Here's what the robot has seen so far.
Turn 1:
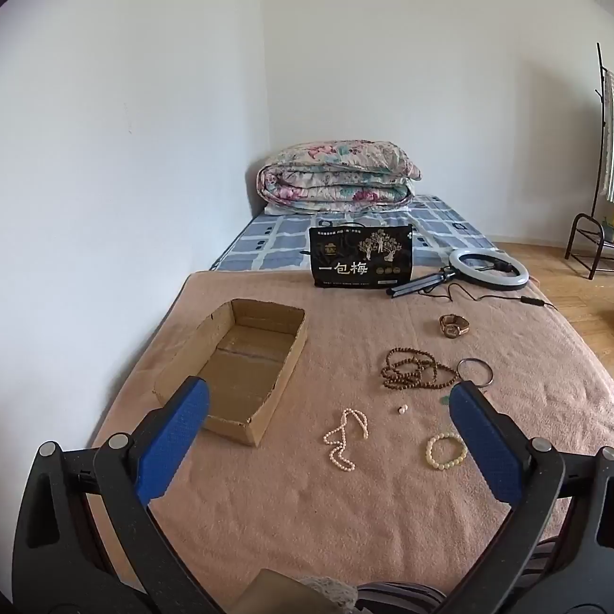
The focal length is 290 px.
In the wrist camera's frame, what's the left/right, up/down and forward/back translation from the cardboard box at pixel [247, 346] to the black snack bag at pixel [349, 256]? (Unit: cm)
20.0 cm to the right, then 18.5 cm up, then 14.3 cm forward
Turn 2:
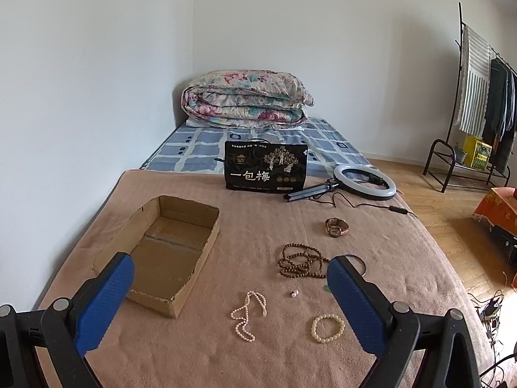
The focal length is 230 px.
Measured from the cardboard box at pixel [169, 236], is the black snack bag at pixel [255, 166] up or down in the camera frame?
up
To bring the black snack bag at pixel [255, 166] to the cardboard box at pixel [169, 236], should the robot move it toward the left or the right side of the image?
left
